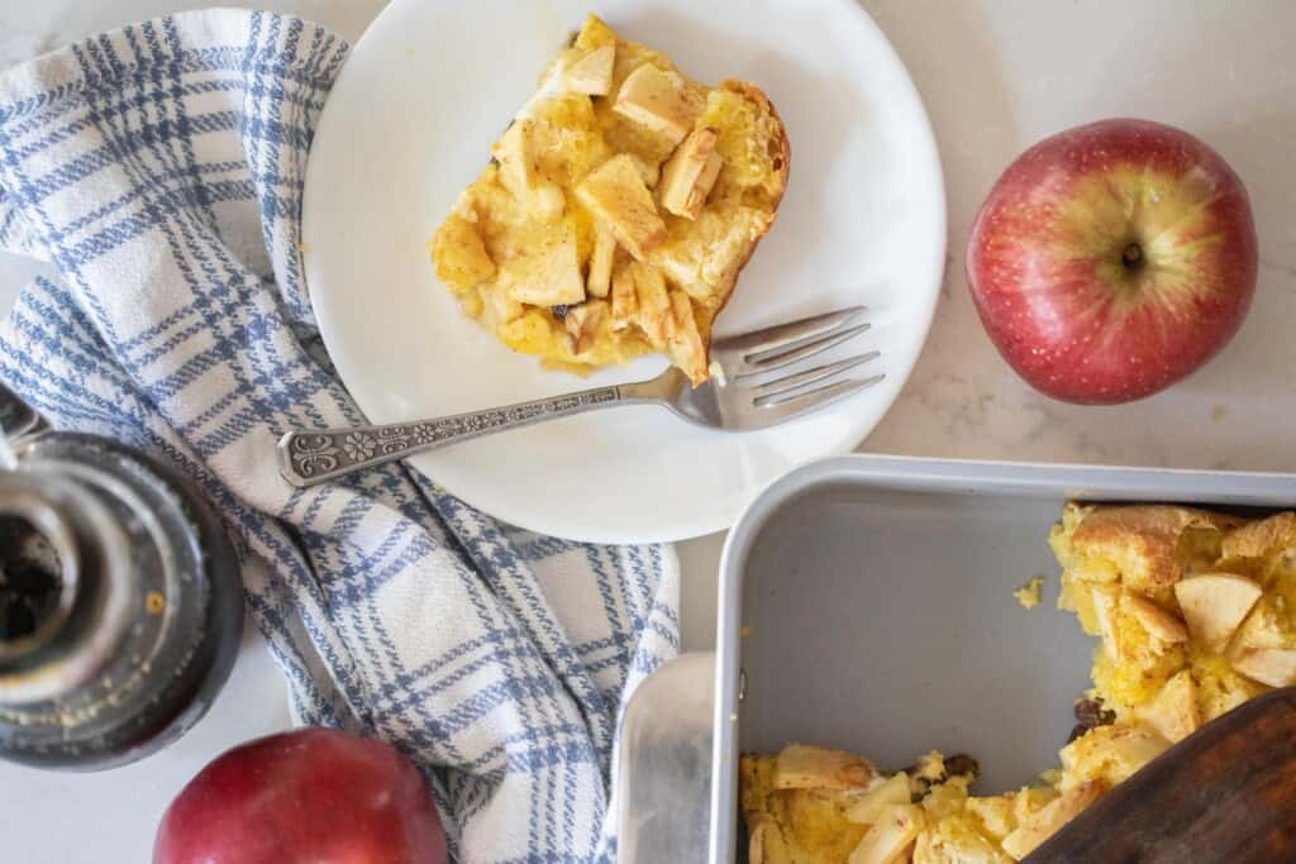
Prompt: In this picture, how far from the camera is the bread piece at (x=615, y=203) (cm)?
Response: Maybe 54.2 cm.

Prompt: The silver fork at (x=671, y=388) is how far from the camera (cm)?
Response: About 56.2 cm from the camera.

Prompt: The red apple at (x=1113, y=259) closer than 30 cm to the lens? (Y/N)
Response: N

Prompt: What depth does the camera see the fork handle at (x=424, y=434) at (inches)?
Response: 21.4 in, roughly.

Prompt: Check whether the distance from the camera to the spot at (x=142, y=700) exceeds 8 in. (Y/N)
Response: Y

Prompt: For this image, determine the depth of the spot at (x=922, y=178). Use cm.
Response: Looks like 56.1 cm.

